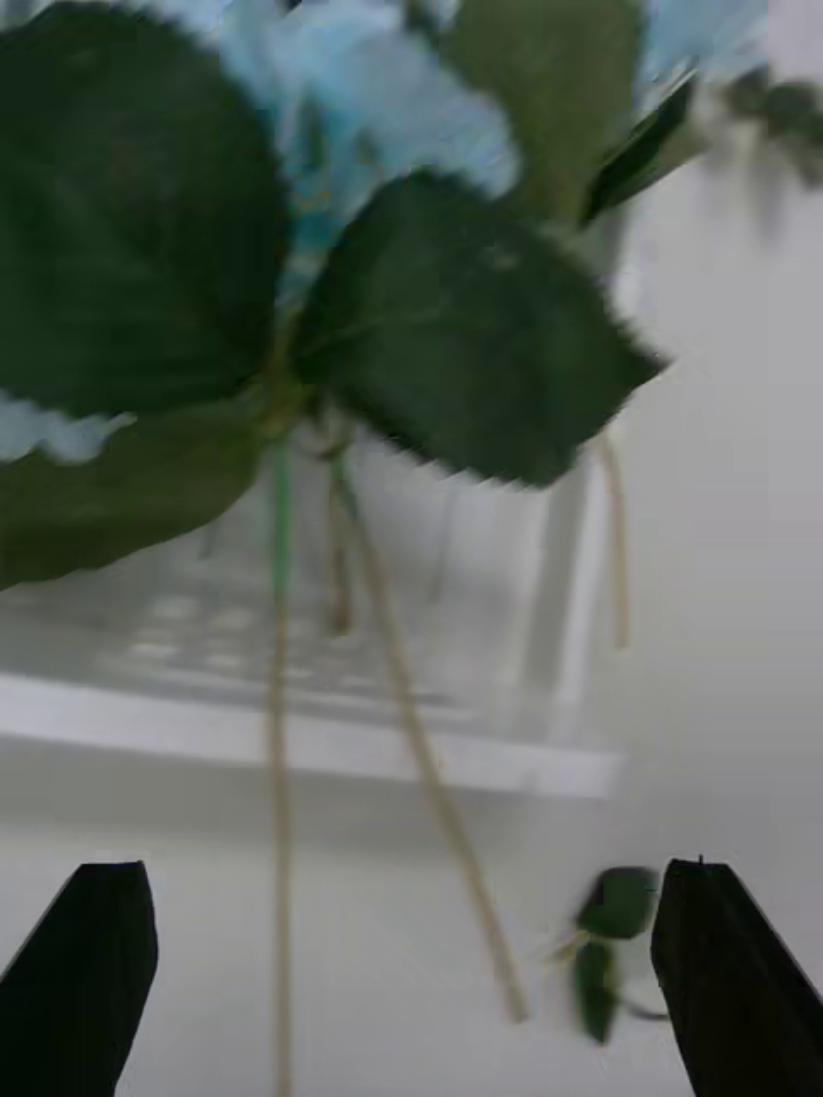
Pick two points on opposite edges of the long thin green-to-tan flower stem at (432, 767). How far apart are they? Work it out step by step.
Actual span ≈ 28.8 cm
Endpoints: (336, 478), (518, 1023)
Apparent span = √((518 - 336)² + (1023 - 478)²) = 575 px
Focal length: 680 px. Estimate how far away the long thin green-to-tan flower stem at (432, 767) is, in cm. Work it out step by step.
Distance from the camera = focal length × actual span / apparent span = 680 × 28.8 / 575 = 34.1 cm
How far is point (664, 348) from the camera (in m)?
0.38
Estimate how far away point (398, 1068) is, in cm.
31.7
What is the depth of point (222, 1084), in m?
0.29
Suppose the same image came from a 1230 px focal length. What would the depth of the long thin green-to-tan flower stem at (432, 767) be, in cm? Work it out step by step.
Distance from the camera = focal length × actual span / apparent span = 1230 × 28.8 / 575 = 61.6 cm
